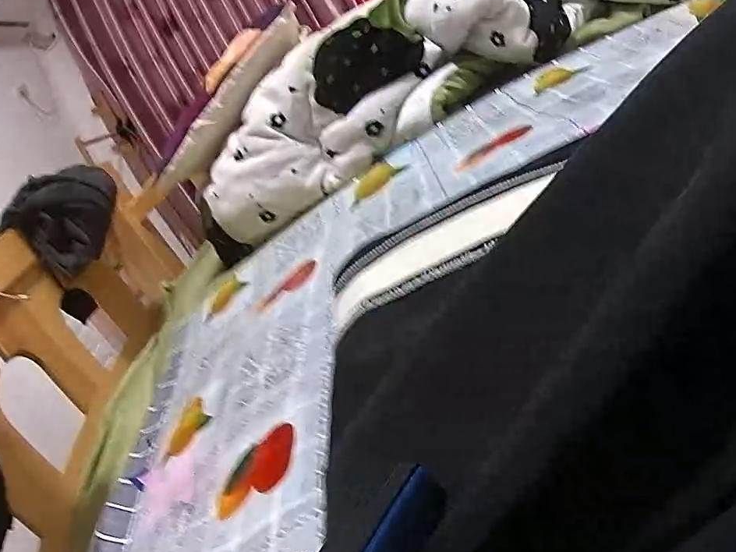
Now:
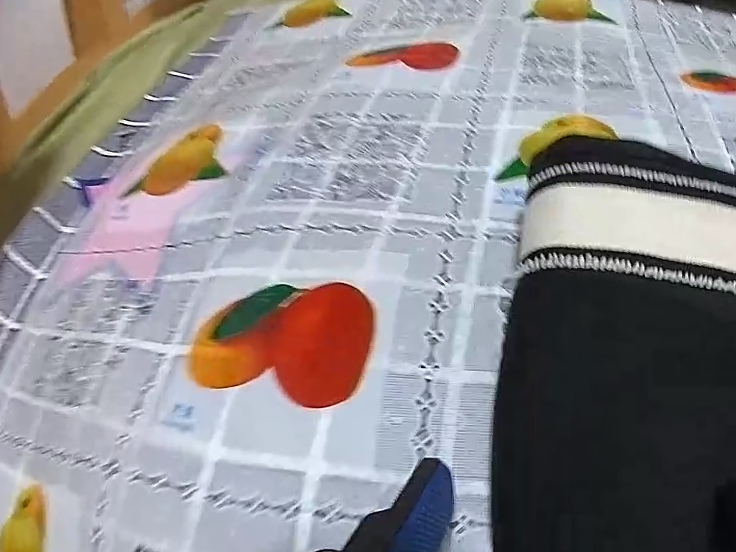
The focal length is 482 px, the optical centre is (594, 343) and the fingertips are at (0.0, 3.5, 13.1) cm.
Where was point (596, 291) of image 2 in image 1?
[368, 332]
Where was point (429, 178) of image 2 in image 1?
[312, 345]
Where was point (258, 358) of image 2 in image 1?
[247, 487]
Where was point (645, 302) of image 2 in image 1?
[396, 320]
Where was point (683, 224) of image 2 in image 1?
[413, 252]
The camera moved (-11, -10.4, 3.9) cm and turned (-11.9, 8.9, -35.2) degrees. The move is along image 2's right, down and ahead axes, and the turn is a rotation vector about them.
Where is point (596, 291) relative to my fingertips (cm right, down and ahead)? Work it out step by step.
Same point in image 1: (368, 332)
Lens distortion: too large to triangulate
Estimated depth ≈ 14.8 cm
Right of the camera = (x - centre x) · depth / focal length = (596 - 594) · 14.8 / 482 = 0.1 cm
Down from the camera = (y - centre y) · depth / focal length = (291 - 343) · 14.8 / 482 = -1.6 cm
Offset = (right, down, depth) - fingertips = (0.1, -1.6, 14.8) - (0.0, 3.5, 13.1) = (0.1, -5.1, 1.7) cm
Between the fingers? no
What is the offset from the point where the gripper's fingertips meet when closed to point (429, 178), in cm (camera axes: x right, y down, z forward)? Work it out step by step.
Same point in image 1: (312, 345)
Lens distortion: too large to triangulate
Estimated depth ≈ 20.9 cm
Right of the camera ≈ -7.8 cm
Down from the camera ≈ -7.8 cm
Offset = (right, down, depth) - fingertips = (-7.8, -7.8, 20.9) - (0.0, 3.5, 13.1) = (-7.8, -11.3, 7.8) cm
Between the fingers? no
